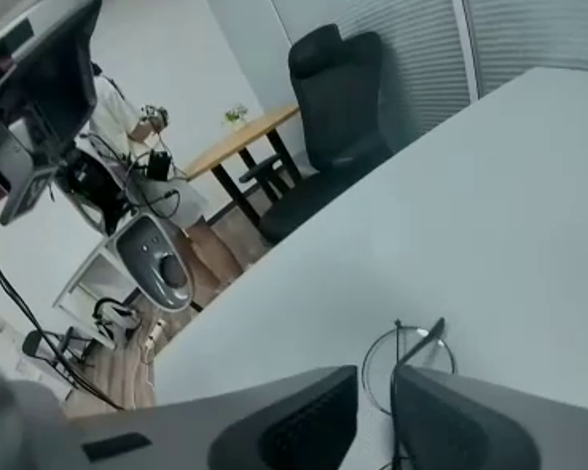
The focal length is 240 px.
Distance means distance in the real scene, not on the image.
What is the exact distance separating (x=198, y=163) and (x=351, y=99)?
1078 mm

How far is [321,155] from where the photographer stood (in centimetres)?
125.5

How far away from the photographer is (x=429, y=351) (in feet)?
0.45

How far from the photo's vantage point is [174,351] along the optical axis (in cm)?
28.4

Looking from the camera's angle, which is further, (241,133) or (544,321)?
(241,133)

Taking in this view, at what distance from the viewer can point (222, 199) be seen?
279.8 centimetres

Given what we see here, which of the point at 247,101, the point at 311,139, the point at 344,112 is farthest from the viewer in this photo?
the point at 247,101

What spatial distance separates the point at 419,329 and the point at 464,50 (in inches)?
35.29

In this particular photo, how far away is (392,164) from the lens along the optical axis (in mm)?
321

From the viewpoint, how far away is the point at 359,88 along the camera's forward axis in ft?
3.07

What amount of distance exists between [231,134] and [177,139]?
951mm

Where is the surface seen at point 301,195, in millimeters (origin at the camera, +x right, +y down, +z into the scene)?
(33, -185, 1140)

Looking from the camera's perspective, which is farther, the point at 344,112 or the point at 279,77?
the point at 279,77

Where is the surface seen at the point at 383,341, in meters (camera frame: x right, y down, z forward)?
(0.063, 0.081, 0.161)

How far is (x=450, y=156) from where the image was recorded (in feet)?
0.88

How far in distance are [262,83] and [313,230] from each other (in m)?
2.20

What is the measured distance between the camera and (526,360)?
3.60 inches

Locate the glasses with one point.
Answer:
(410, 352)
